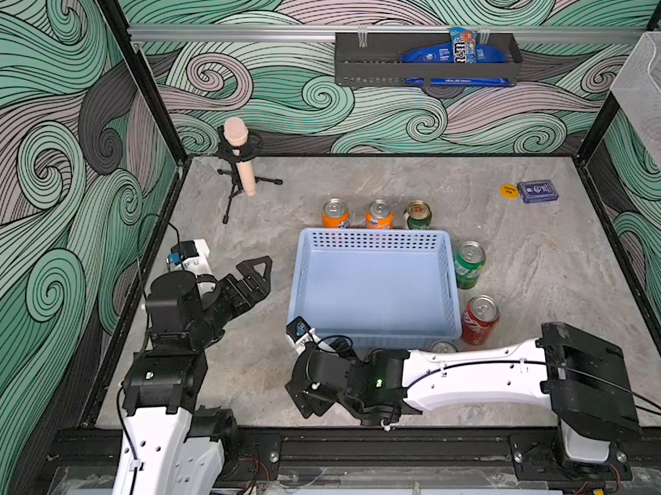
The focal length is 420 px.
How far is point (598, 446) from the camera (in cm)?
56.9
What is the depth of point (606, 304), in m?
0.942
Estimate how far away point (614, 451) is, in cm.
74.9
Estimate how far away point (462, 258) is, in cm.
88.7
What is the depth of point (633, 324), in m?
0.913
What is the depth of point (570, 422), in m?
0.430
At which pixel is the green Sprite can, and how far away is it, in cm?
(469, 260), 89.0 cm
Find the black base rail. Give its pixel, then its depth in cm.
(429, 455), 76.2 cm
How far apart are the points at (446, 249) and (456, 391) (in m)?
0.470
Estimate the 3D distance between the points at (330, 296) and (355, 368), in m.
0.361
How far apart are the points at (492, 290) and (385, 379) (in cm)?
49.3
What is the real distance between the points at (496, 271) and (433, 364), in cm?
52.2
